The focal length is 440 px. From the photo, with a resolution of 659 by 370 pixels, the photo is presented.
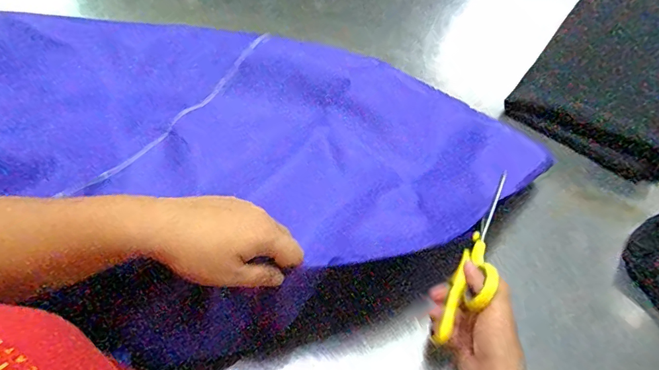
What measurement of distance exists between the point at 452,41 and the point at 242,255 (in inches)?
39.33

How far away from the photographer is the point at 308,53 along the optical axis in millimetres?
708

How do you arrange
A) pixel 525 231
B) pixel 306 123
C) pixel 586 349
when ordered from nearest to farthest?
1. pixel 586 349
2. pixel 525 231
3. pixel 306 123

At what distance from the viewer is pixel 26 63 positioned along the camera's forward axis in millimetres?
624

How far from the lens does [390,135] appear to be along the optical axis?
63.0cm

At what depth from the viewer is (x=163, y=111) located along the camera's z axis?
25.39 inches

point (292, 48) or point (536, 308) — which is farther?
point (292, 48)

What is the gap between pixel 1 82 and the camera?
0.599 metres

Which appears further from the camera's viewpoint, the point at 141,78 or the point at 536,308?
the point at 141,78

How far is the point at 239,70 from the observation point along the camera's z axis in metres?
0.690

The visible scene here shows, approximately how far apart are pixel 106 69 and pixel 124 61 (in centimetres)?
3.3

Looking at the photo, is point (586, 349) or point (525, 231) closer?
point (586, 349)

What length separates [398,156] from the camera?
1.972 feet

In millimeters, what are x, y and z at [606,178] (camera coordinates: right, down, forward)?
(410, -10, 651)

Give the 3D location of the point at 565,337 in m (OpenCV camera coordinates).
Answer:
(0.269, 0.175, 0.501)

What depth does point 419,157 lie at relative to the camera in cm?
59.9

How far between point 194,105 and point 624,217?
0.640 meters

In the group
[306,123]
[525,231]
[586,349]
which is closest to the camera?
[586,349]

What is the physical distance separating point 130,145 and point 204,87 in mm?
147

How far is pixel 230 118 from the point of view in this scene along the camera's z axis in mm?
651

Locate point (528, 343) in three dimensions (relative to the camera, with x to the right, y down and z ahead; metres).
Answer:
(0.222, 0.178, 0.491)

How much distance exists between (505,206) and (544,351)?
19.6 centimetres

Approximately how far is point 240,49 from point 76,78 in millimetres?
246
